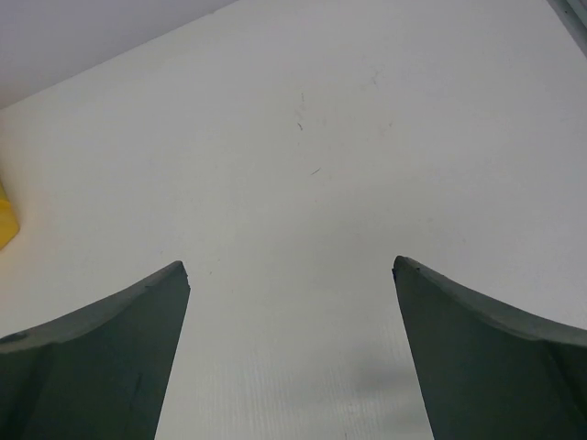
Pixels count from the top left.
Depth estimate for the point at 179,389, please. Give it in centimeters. 35.4
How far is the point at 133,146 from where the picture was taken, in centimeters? 51.5
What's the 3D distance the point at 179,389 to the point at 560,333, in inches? 14.1
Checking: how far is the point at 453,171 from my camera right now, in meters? 0.342
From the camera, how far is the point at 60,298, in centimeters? 45.5
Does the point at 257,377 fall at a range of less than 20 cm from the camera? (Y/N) N
